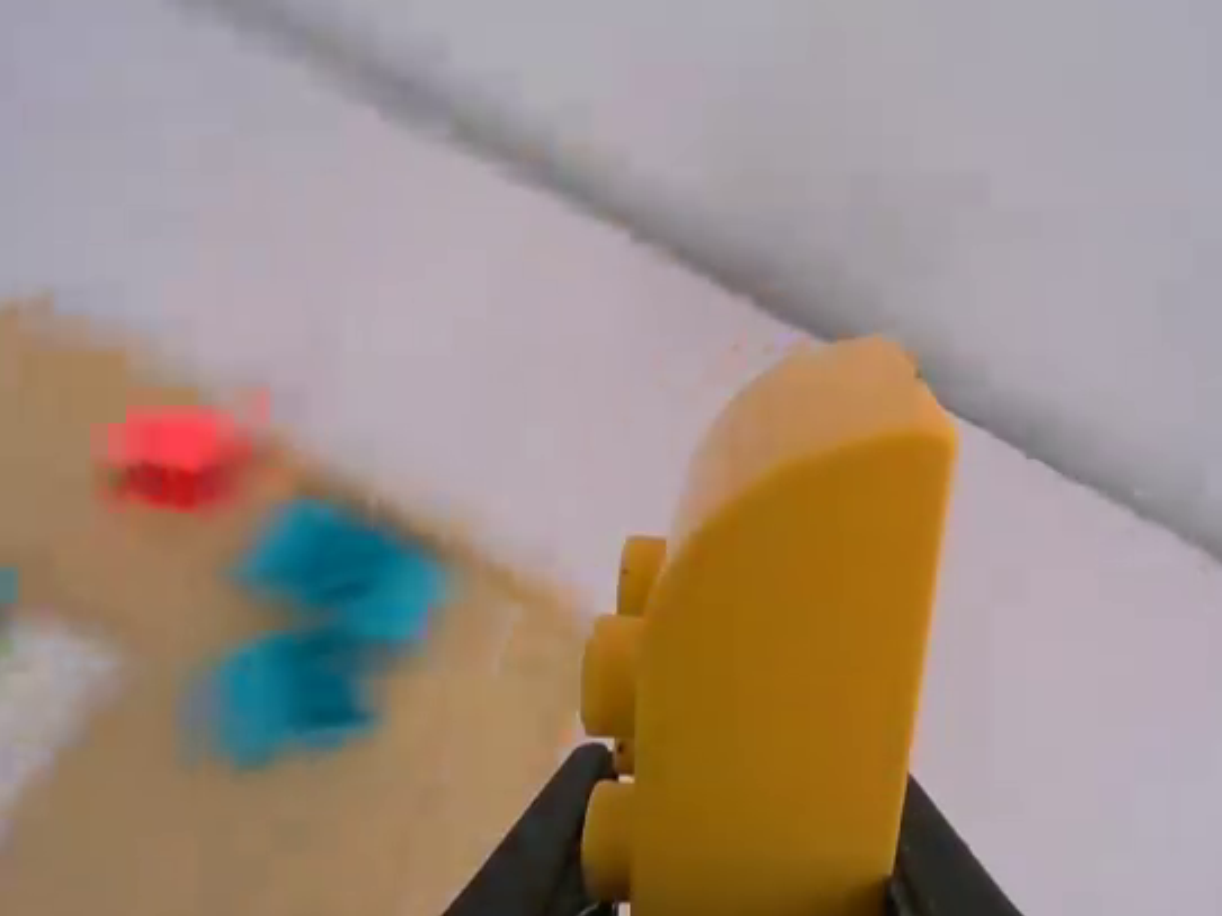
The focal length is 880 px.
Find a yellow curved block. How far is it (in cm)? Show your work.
Location: (779, 644)
Opposite edges: (630, 648), (917, 694)
Size in pixels = sqrt((917 - 630)**2 + (694 - 648)**2) = 291 px
Real size ~ 1.9 cm
Distance from the camera = focal length * real size / size in pixels = 880 * 1.9 / 291 = 5.7 cm
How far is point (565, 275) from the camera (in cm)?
41.4
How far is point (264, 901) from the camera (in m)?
0.253
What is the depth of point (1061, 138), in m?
0.355
